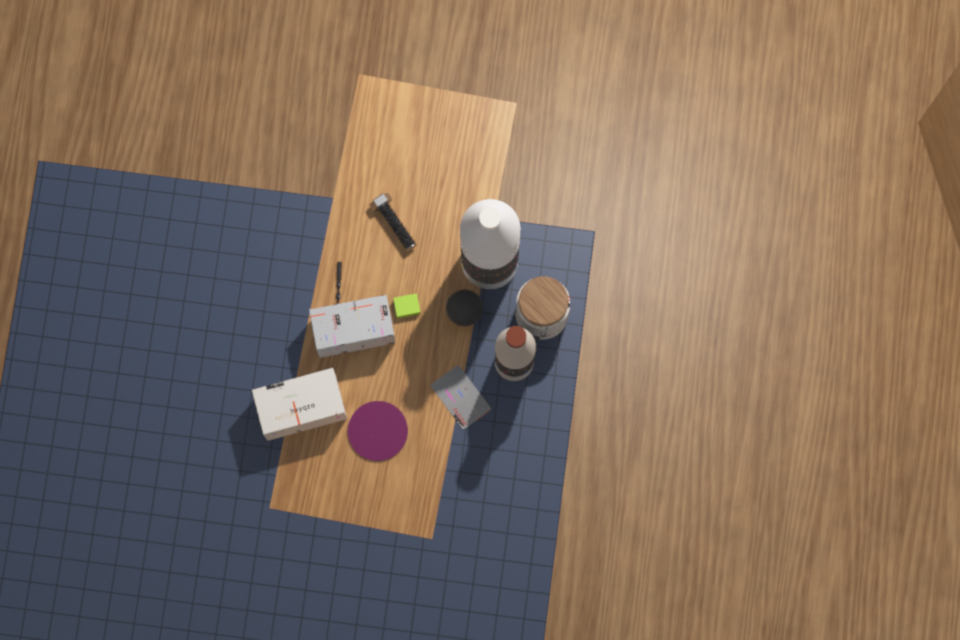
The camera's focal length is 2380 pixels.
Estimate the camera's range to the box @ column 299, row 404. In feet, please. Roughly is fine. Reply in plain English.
Looks like 12ft.

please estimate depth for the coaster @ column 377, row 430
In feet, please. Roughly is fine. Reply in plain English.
That's 12ft.

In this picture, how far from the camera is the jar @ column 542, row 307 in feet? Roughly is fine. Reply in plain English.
Somewhere near 12ft.

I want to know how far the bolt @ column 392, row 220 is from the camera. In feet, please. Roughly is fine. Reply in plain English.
Close to 12ft.

